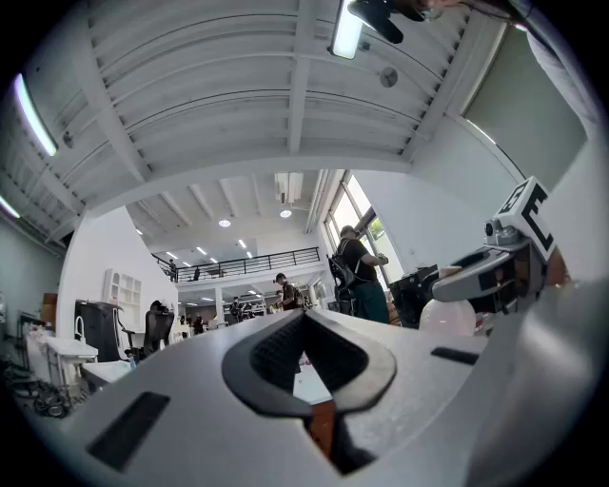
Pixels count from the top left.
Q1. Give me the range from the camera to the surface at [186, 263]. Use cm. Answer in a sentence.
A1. The estimated depth of the surface at [186, 263] from the camera is 772.1 cm.

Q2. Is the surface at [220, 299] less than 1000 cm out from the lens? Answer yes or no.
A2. Yes.

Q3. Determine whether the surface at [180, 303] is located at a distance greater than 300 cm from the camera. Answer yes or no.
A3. Yes.

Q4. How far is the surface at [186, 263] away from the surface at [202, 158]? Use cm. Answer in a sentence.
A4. In the real scene, the surface at [186, 263] and the surface at [202, 158] are separated by 929.3 cm, point to point.

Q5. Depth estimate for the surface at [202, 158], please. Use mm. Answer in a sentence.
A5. The range from the camera to the surface at [202, 158] is 1339 mm.

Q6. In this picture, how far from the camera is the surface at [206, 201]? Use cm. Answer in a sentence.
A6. In camera coordinates, the surface at [206, 201] has a depth of 610.6 cm.

